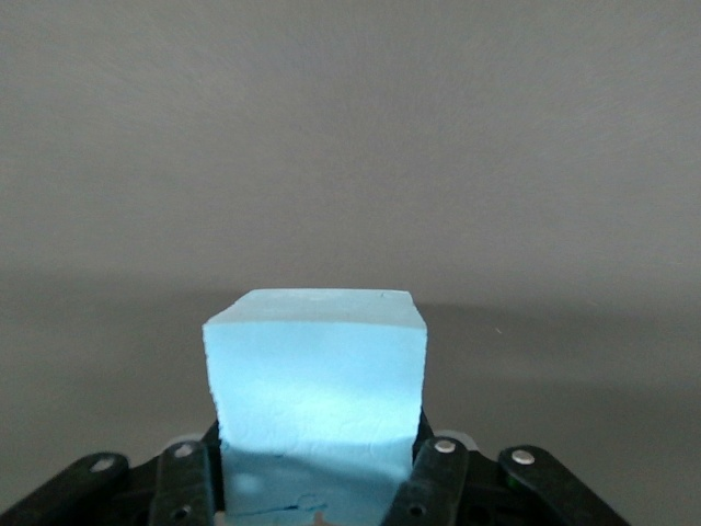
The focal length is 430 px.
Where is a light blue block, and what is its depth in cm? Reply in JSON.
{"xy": [314, 369], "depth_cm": 11.2}
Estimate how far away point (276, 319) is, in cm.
11.2
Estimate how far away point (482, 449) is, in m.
0.272
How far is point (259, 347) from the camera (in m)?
0.110
